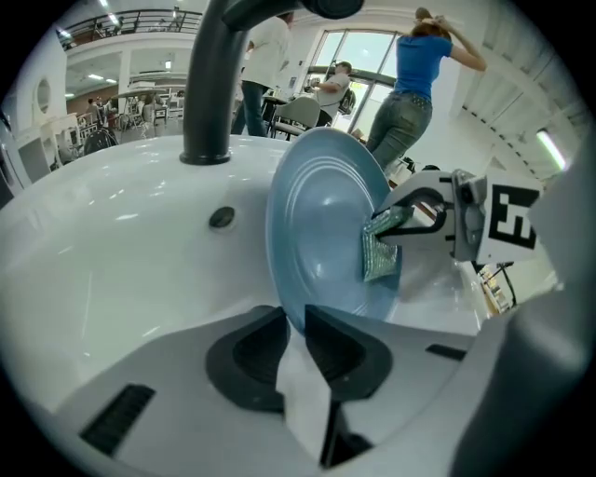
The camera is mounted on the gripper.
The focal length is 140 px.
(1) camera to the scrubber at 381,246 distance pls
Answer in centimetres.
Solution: 17.7
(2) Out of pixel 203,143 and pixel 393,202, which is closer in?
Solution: pixel 203,143
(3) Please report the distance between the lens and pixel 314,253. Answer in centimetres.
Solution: 13.4
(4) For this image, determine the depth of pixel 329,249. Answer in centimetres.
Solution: 14.2
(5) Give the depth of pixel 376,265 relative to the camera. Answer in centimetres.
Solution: 17.5
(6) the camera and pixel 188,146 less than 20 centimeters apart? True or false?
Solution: True
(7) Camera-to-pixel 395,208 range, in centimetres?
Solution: 14.6
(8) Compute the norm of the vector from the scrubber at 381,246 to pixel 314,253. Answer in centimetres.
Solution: 10.9
